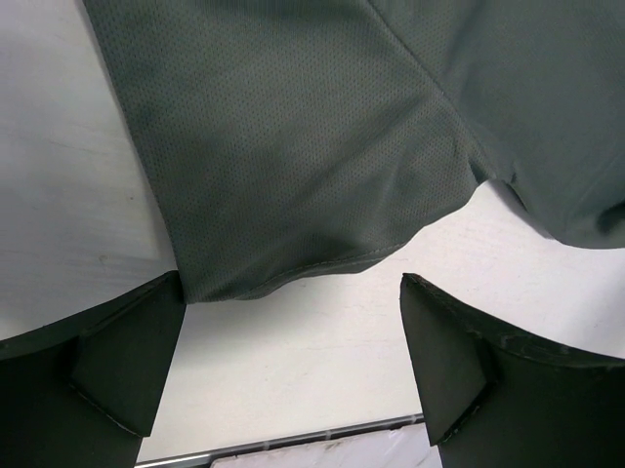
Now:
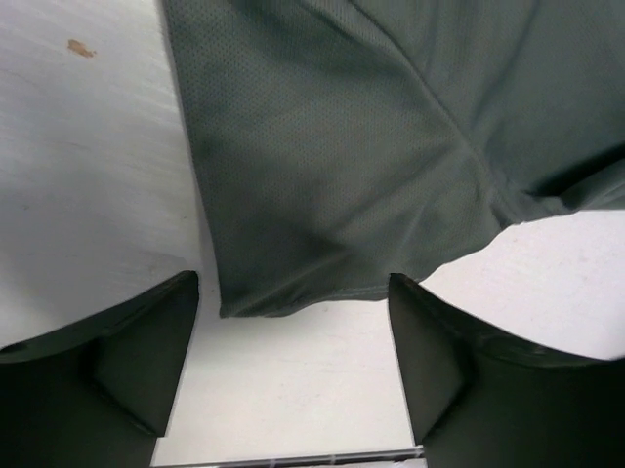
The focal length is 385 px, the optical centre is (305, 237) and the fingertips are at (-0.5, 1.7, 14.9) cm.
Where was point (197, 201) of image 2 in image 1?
[142, 179]
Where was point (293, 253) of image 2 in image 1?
[257, 228]
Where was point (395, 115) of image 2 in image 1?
[358, 64]
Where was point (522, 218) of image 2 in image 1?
[500, 172]
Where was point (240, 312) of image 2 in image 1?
[207, 296]
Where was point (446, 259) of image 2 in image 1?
[427, 221]
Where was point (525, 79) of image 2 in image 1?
[499, 15]
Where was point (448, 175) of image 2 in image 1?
[422, 128]
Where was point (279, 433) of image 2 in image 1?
[270, 414]
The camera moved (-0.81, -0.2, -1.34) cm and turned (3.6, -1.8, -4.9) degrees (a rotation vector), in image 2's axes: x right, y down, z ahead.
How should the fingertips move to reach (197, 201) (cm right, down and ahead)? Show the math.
Same point in image 1: (142, 179)
Lens distortion: small
With the camera's turn undone = (142, 179) rotated by (-3.6, 1.8, 4.9) degrees = (162, 191)
Disparity in x = 162 - 197 = -35 px
Pixels from centre = 162 - 305 = -143 px
Depth = (focal length * move right - pixels from centre * move ahead) / disparity = (385 * (-0.81) - (-143) * (-1.34)) / (-35) = (-311.85 - 191.62) / (-35) = -503.47 / (-35) = 14.4 cm
Right of the camera = (x - centre x) * depth / focal length = (197 - 305) * 14.4 / 385 = -4.0 cm
Down from the camera = (y - centre y) * depth / focal length = (201 - 237) * 14.4 / 385 = -1.3 cm
From the fingertips = (right, down, depth) - fingertips = (-4.0, -1.3, 14.4) - (-0.5, 1.7, 14.9) = (-3.5, -3.0, -0.5) cm
Between the fingers? no
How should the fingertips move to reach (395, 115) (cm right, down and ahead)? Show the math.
Same point in image 1: (358, 64)
Lens distortion: small
With the camera's turn undone = (358, 64) rotated by (-3.6, 1.8, 4.9) degrees = (382, 97)
Disparity in y = 97 - 115 = -18 px
Pixels from centre = 97 - 237 = -140 px
Depth = (focal length * move down - pixels from centre * move ahead) / disparity = (385 * (-0.2) - (-140) * (-1.34)) / (-18) = (-77 - 187.6) / (-18) = -264.6 / (-18) = 14.7 cm
Right of the camera = (x - centre x) * depth / focal length = (395 - 305) * 14.7 / 385 = 3.4 cm
Down from the camera = (y - centre y) * depth / focal length = (115 - 237) * 14.7 / 385 = -4.7 cm
From the fingertips = (right, down, depth) - fingertips = (3.4, -4.7, 14.7) - (-0.5, 1.7, 14.9) = (3.9, -6.4, -0.2) cm
Between the fingers? no
